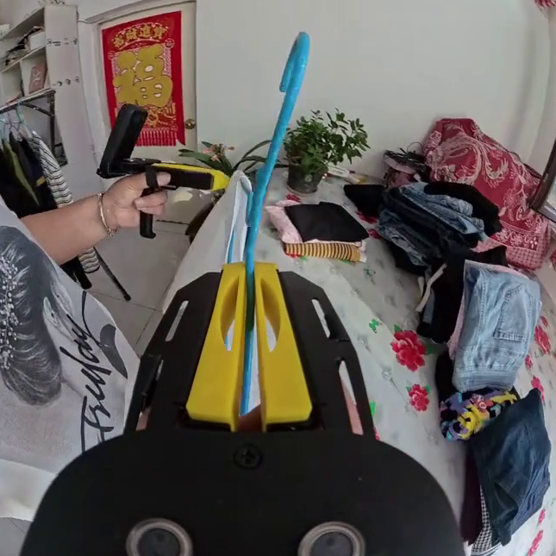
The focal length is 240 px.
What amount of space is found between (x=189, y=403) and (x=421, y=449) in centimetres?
73.4

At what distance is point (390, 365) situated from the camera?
668 mm

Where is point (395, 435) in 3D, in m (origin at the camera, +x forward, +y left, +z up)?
(0.514, -0.314, -0.399)

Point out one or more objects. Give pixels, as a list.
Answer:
- blue hanger (261, 186)

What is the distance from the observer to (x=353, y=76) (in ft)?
3.806

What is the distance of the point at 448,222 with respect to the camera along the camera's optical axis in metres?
0.766

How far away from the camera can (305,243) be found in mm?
892

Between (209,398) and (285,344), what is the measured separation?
0.098 feet

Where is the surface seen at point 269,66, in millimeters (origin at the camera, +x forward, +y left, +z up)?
(1123, 0, 1262)

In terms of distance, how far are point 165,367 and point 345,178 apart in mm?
1747

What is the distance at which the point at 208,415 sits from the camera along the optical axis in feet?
0.189

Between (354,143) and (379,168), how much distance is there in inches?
25.21

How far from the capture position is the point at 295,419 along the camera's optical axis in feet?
0.198

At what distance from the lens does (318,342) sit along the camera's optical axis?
0.080 m

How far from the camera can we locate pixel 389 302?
859 millimetres

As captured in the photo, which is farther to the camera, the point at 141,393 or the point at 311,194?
the point at 311,194

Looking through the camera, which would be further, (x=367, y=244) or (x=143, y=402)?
(x=367, y=244)

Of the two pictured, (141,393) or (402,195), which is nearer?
(141,393)
